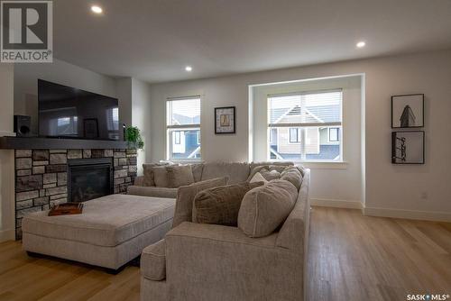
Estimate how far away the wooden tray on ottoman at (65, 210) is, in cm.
231.4
